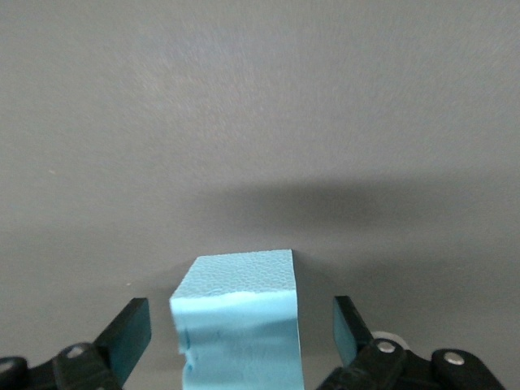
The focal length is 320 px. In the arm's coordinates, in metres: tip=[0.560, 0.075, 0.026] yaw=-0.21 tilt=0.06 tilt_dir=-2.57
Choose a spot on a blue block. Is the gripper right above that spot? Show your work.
Blue block: at (239, 326)
Spot straight below the gripper: (242, 317)
Gap right in the picture ≈ 0.002 m
Gap up in the picture ≈ 0.014 m (as if seen from straight overhead; perspective puts the point's pixel below the landing spot)
Picture right, in the arm's axes = (cos(yaw), sin(yaw)) = (cos(-0.21), sin(-0.21)) = (0.978, -0.208)
Picture up, in the arm's axes = (-sin(yaw), cos(yaw)) = (0.208, 0.978)
Move = gap right × picture right + gap up × picture up = 0.002 × (0.978, -0.208) + 0.014 × (0.208, 0.978) = (0.005, 0.013) m
New position = tip + move = (0.560, 0.075) + (0.005, 0.013) = (0.565, 0.088) m
Distance to move = √(0.005² + 0.013²) = 0.014 m
Lined up (within 0.02 m)? 0.014 < 0.02, so yes
